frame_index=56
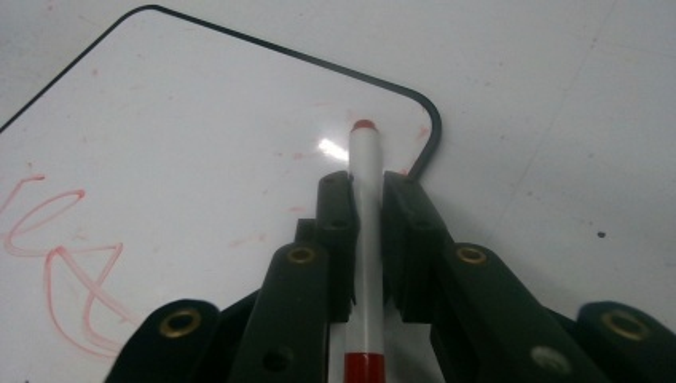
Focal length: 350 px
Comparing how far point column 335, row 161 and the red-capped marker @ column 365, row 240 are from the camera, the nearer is the red-capped marker @ column 365, row 240.
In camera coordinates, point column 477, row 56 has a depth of fourteen centimetres.
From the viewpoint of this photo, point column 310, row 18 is seventeen centimetres away.
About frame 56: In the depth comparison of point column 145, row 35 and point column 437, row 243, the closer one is point column 437, row 243.
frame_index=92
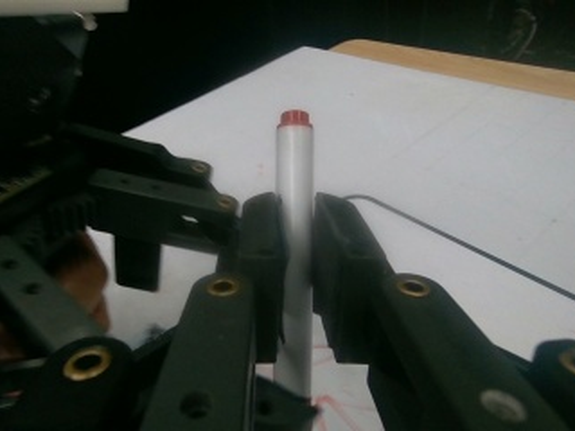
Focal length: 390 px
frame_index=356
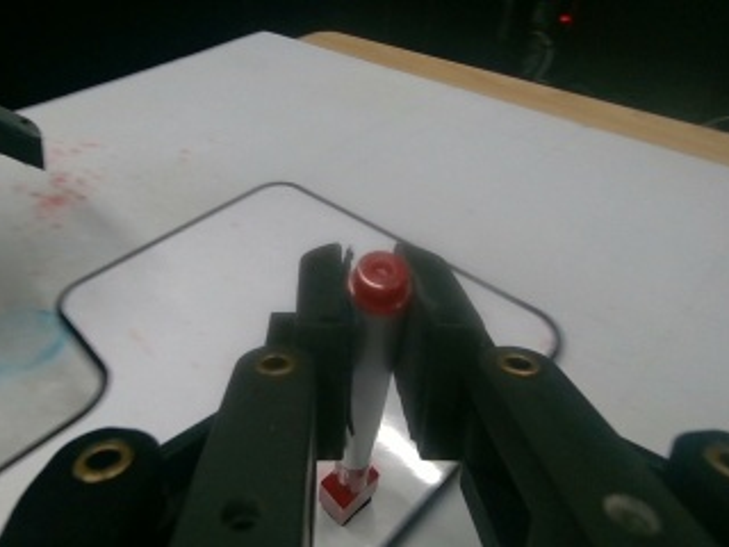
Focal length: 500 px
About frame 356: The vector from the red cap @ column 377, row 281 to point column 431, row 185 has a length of twenty-five centimetres.
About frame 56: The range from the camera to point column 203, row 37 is eighteen centimetres.
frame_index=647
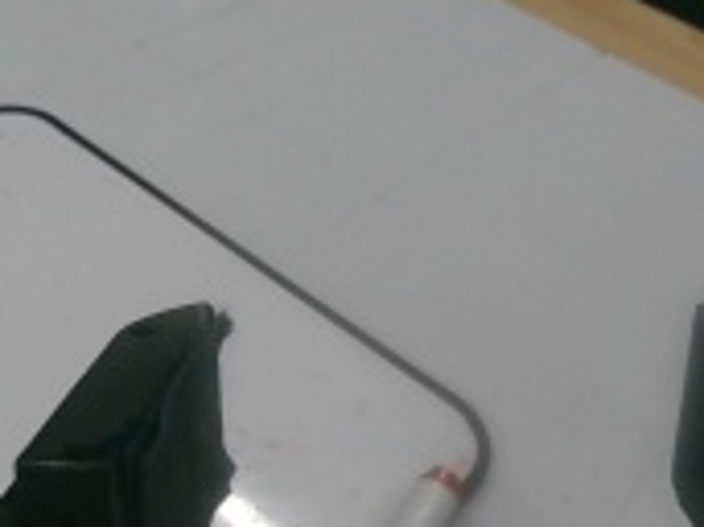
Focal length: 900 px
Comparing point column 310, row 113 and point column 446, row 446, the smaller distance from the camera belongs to point column 446, row 446.
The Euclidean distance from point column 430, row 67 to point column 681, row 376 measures seventeen centimetres.
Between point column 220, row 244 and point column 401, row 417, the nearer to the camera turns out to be point column 401, row 417.
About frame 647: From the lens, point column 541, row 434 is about twenty-three centimetres away.
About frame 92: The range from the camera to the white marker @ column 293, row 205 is ten centimetres.
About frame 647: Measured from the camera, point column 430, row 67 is thirty-six centimetres away.
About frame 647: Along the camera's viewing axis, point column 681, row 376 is twenty-five centimetres out.
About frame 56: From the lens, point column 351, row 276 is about eight centimetres away.
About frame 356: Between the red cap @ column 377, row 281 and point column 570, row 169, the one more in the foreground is the red cap @ column 377, row 281.
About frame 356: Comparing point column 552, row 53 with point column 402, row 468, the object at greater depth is point column 552, row 53.
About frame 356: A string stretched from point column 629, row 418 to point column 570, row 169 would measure nineteen centimetres.
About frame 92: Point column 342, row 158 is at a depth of thirty-four centimetres.
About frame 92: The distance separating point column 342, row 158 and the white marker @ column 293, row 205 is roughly twenty-five centimetres.
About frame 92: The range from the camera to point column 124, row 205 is twelve centimetres.
